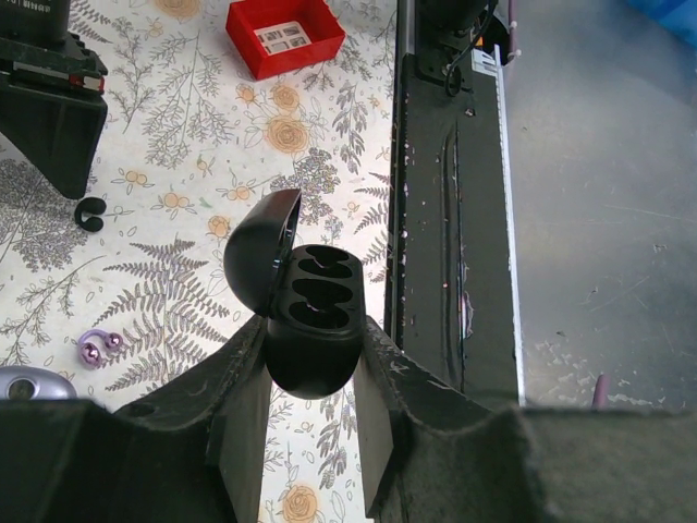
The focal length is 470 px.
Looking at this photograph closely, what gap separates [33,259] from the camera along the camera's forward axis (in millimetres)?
325

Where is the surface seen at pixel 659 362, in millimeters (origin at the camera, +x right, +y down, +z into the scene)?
(336, 109, 525)

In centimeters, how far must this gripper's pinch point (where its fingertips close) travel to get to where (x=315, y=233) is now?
27.5

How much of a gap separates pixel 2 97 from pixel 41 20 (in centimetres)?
4.9

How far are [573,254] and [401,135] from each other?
230 millimetres

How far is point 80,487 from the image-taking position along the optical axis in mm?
32

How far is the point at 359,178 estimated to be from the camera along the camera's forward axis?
1.498 ft

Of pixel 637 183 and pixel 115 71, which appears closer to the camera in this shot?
pixel 115 71

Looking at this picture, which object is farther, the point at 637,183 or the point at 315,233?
the point at 637,183

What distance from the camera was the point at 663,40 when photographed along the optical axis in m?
0.748

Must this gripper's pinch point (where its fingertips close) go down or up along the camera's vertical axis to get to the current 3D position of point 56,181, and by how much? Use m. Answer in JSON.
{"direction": "up", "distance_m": 0.074}

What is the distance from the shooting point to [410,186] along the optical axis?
1.556ft

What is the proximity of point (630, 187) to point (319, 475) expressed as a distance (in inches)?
20.24

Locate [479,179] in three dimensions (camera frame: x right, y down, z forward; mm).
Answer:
(139, -88, 511)

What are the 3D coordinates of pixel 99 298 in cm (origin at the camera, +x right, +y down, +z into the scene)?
(-18.5, 2.7, 33.5)

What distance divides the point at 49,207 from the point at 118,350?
0.401ft

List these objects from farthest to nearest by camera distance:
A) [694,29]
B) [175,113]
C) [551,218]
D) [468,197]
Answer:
[694,29] → [551,218] → [468,197] → [175,113]

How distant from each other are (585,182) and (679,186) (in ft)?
0.553

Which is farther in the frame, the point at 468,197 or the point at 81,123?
the point at 468,197

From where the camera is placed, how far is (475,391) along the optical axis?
424 mm

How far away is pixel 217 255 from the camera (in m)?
0.379

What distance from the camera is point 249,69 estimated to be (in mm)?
446

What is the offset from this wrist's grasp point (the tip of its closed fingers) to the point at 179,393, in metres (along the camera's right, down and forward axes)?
(-0.018, 0.003, -0.069)

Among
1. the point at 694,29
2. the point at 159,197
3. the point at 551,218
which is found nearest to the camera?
the point at 159,197

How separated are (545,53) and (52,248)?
617 mm

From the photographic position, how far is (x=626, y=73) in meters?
0.681

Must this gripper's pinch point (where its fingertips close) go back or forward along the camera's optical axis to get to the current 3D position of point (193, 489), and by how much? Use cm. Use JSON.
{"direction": "back", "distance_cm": 9.2}
